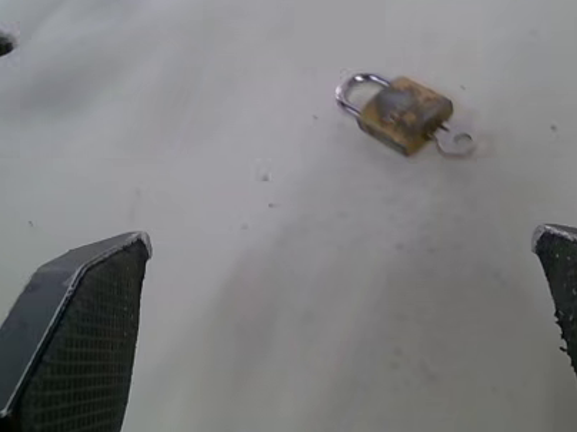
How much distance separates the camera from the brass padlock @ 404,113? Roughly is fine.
approximately 7 in
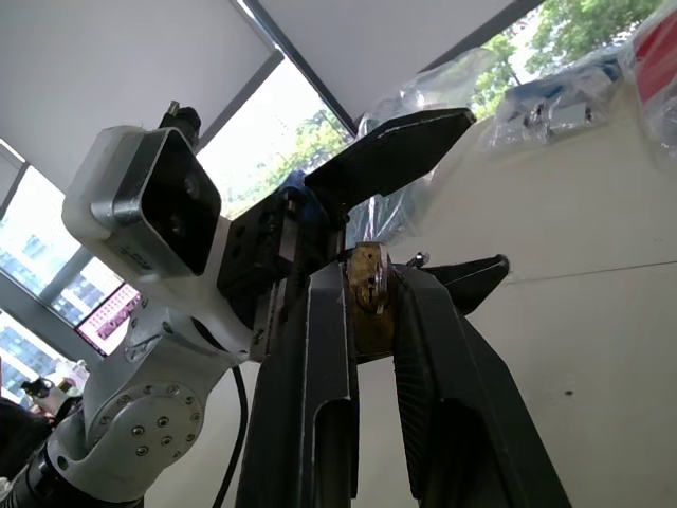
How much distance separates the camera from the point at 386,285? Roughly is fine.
approximately 4 in
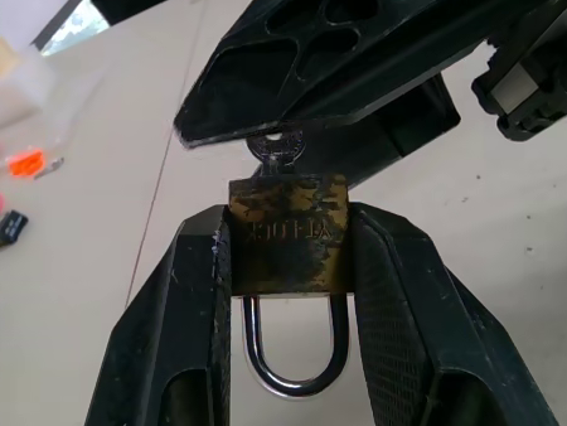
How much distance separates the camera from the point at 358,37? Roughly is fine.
approximately 3 in
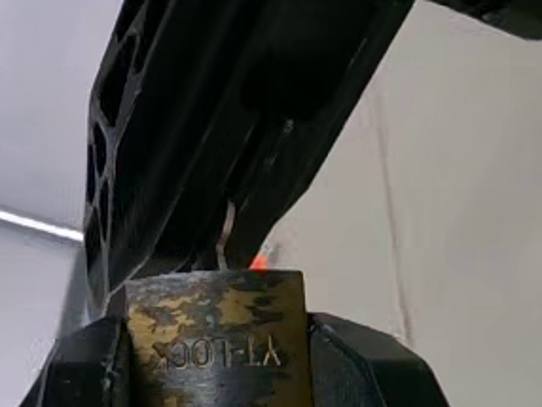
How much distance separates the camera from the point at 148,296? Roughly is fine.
approximately 4 in
